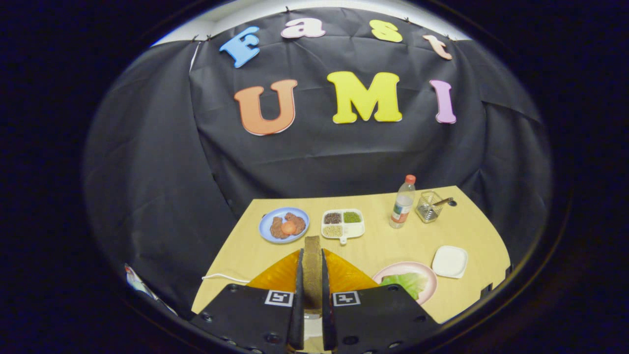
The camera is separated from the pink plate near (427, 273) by 29.0 cm.
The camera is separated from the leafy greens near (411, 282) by 28.1 cm.
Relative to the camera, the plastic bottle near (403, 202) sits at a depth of 46.6 cm.
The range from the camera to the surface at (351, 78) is 58.3 cm.
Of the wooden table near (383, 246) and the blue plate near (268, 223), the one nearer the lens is the wooden table.
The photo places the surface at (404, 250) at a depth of 41.5 cm.
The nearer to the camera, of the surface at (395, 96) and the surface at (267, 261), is the surface at (267, 261).
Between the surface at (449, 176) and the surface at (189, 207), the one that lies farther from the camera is the surface at (449, 176).
